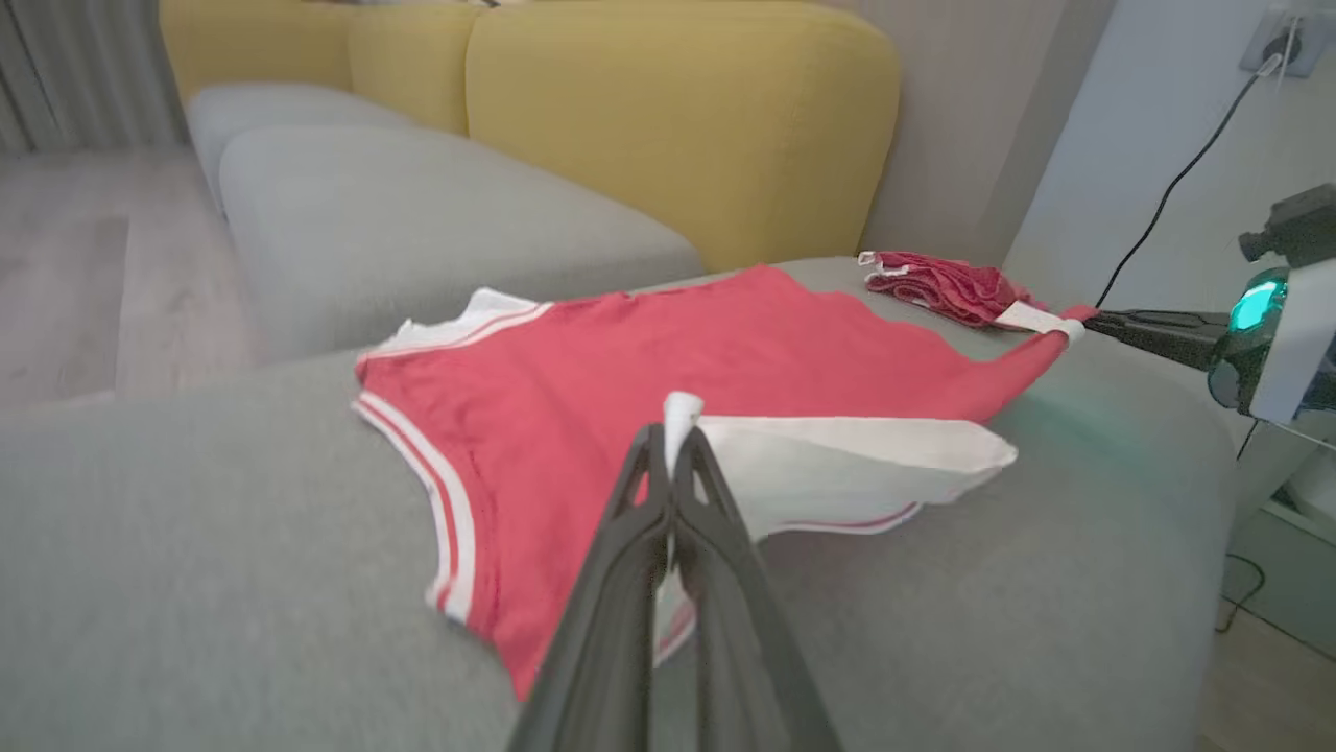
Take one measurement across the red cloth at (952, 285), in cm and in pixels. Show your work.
Physical size ~ 5.3 cm
Endpoints: (947, 315), (957, 262)
Apparent size = sqrt((957 - 947)**2 + (315 - 262)**2) = 54 px
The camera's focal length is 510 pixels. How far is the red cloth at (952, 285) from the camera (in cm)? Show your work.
Depth = focal length * physical size / apparent size = 510 * 5.3 / 54 = 50.1 cm
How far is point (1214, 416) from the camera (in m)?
0.47
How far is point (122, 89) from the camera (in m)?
2.20
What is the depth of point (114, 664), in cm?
15.9
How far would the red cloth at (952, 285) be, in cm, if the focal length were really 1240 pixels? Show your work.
Depth = focal length * physical size / apparent size = 1240 * 5.3 / 54 = 121.7 cm
